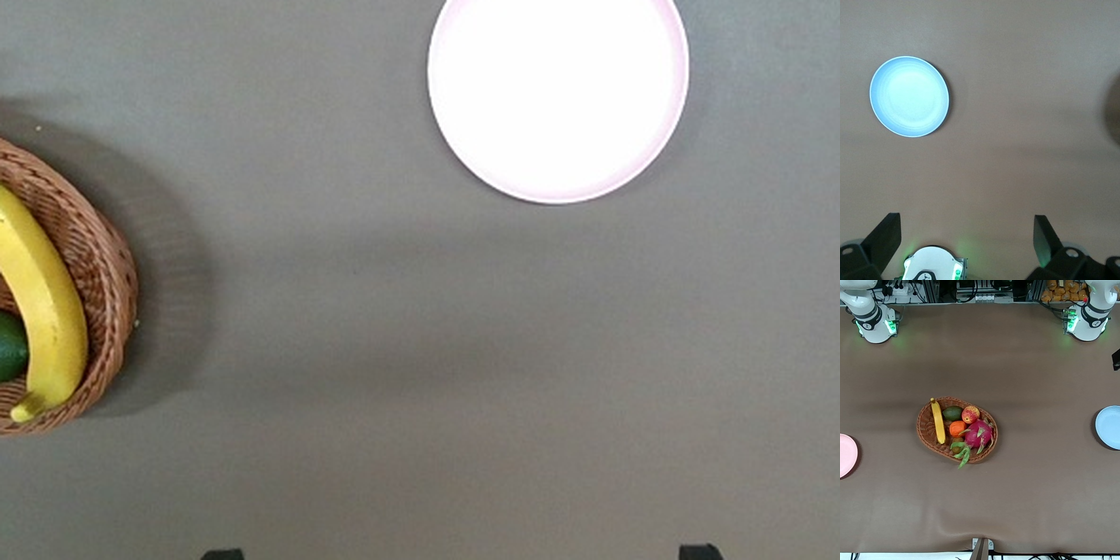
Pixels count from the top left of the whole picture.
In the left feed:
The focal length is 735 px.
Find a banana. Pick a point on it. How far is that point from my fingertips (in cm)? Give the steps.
Where the fingertips would meet: at (463, 559), depth ≈ 16.4 cm
Banana: at (31, 293), depth ≈ 58.4 cm
Ahead = object depth − fingertip depth = 58.4 − 16.4 = 42.0 cm
Right of the fingertips ≈ -37.5 cm
Down from the fingertips ≈ -5.9 cm
Straight-line distance = √(ahead² + right² + down²) = √(42.0² + (-37.5)² + (-5.9)²) = 56.6 cm
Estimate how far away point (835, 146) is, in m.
0.575
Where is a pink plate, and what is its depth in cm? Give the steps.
Location: (555, 65)
Edge pixels: (427, 80), (688, 57)
Size in the image = √((688 − 427)² + (80 − 57)²) = 262 px
Actual size ≈ 19.7 cm
Distance = focal length × actual size ÷ size in the image = 735 × 19.7 ÷ 262 = 55.3 cm
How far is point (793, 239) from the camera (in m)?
0.594
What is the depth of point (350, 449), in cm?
66.0
